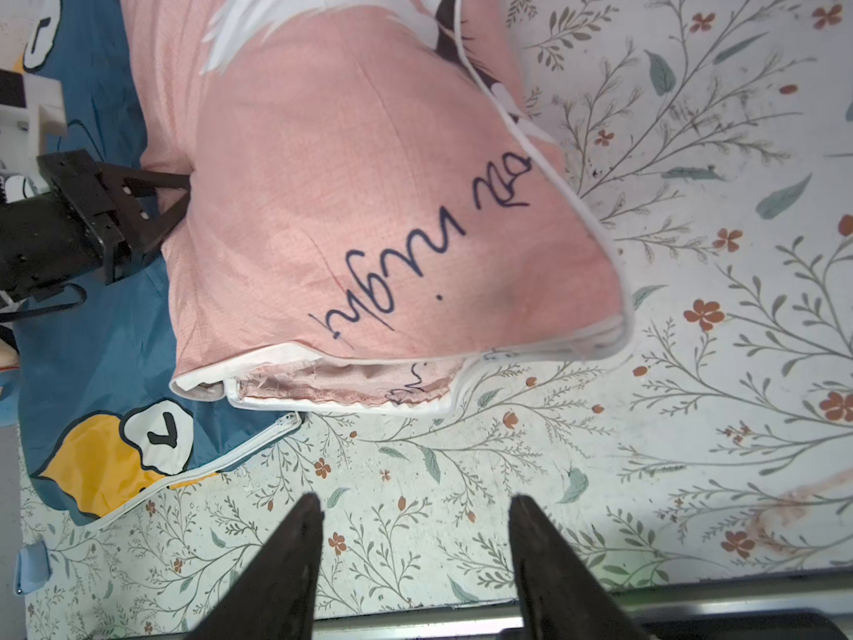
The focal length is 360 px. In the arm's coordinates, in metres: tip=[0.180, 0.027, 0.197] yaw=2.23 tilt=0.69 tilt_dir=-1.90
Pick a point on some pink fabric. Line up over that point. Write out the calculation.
Pink fabric: pixel (343, 134)
Where the gripper would land: (524, 411)
Error right in the image ~ -0.048 m
Error up in the image ~ 0.126 m
Image right, in the arm's axes = (cos(yaw), sin(yaw)) = (cos(2.23), sin(2.23)) = (-0.612, 0.790)
Image up, in the arm's axes = (-sin(yaw), cos(yaw)) = (-0.790, -0.612)
Move = error right * image right + error up * image up = -0.048 * (-0.612, 0.790) + 0.126 * (-0.790, -0.612) = (-0.070, -0.115) m
Goal = tip + move = (0.180, 0.027) + (-0.070, -0.115) = (0.110, -0.088) m
Distance to move = sqrt((-0.070)**2 + (-0.115)**2) = 0.135 m
Lined up before the move (within 0.02 m)? 0.135 >= 0.02, so no
